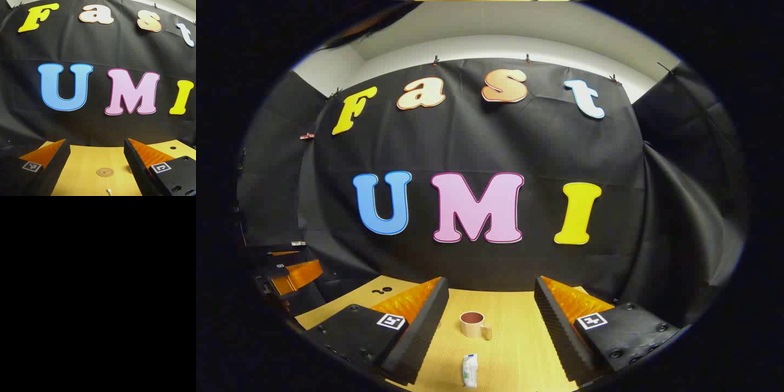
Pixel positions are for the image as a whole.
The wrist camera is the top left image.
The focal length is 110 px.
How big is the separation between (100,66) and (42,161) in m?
0.62

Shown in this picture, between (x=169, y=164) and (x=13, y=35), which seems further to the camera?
(x=13, y=35)

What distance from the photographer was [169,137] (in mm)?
754

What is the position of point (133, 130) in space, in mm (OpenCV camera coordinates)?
(249, 263, 725)

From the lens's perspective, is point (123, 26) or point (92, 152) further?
point (92, 152)

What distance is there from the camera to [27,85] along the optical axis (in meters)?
0.61

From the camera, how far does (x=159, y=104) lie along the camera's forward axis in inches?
27.14

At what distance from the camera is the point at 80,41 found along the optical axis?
60.1cm

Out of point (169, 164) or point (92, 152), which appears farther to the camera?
point (92, 152)

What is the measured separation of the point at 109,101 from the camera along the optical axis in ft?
2.21

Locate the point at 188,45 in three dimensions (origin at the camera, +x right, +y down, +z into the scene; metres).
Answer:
(0.763, -0.480, 0.609)

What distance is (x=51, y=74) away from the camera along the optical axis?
61.6cm

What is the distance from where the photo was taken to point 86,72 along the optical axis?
634 mm

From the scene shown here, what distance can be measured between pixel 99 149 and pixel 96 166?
0.24 m

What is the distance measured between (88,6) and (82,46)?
0.40 meters

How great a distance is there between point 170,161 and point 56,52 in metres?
0.72

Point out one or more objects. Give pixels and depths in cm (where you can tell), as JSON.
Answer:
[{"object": "worktop", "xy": [91, 186]}, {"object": "coaster", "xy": [105, 172], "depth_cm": 49.5}]

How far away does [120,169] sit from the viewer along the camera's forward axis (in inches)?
20.57
